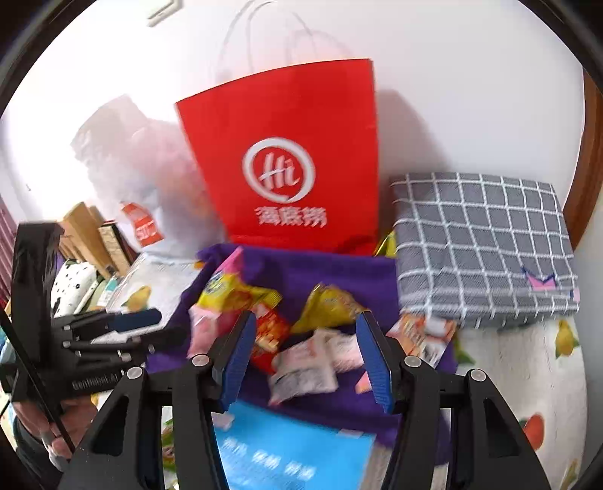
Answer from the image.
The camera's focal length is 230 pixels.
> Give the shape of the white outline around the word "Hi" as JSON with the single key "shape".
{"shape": "circle"}
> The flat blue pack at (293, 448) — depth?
about 136 mm
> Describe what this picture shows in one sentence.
A black gripper with blue fingertips faces a table holding small snack packets on a purple cloth, with a red bag, a white plastic bag, a grey checked item and a blue package around them.
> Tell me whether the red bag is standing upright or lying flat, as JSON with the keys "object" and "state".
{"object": "red bag", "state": "upright"}
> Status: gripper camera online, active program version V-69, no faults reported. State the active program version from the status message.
Version V-69
